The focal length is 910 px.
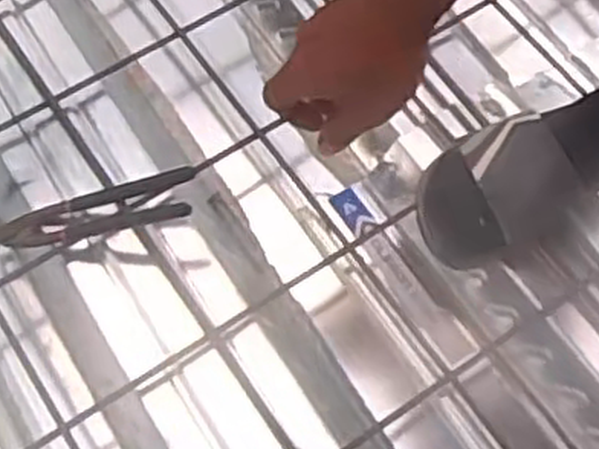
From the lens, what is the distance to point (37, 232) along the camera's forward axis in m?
0.870

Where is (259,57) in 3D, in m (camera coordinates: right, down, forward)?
(-0.046, -0.191, 1.039)

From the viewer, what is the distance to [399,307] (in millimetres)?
898

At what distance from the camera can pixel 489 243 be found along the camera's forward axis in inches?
32.22

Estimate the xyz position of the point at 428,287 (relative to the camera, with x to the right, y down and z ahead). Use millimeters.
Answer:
(127, 62, 904)

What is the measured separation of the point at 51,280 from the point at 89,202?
96 millimetres

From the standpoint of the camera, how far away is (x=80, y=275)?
2.890ft

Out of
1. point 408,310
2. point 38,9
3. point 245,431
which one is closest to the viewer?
point 245,431

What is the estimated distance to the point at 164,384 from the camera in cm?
82.5

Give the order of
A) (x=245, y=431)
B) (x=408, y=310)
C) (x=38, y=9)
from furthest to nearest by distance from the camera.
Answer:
(x=38, y=9)
(x=408, y=310)
(x=245, y=431)

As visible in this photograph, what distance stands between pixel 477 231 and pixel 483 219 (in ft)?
0.041

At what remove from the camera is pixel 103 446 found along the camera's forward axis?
890 millimetres

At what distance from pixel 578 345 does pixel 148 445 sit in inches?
15.69

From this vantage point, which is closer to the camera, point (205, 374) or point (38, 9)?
point (205, 374)

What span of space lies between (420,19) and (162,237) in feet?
1.441

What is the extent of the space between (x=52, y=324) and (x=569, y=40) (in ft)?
2.151

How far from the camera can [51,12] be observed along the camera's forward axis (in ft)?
3.325

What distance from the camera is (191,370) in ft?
2.717

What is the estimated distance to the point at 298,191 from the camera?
93.0 centimetres

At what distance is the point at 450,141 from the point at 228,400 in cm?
32.4

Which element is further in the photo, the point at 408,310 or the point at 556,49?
the point at 556,49

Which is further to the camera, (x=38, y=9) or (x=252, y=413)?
(x=38, y=9)

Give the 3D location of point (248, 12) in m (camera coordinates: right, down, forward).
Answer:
(-0.058, -0.239, 1.024)
